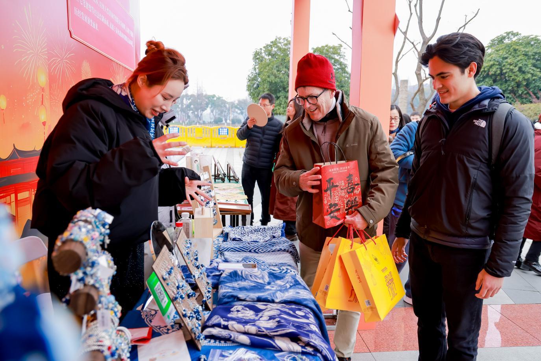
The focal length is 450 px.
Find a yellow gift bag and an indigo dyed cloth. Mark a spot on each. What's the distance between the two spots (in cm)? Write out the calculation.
Yellow gift bag: pixel (374, 278), depth ≈ 193.9 cm
Indigo dyed cloth: pixel (269, 291), depth ≈ 167.8 cm
Difference across the image ≈ 45.0 cm
Depth difference = 193.9 - 167.8 = 26.1 cm
Straight-line distance = sqrt(difference across the image^2 + depth difference^2) = sqrt(45.0^2 + 26.1^2) = 52.0 cm
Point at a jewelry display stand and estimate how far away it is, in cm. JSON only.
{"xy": [180, 296], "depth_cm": 135.7}
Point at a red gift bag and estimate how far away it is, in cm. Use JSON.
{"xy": [336, 190], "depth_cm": 201.0}
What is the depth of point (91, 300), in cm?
99.6
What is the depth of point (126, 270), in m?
1.675
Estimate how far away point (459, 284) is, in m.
1.827
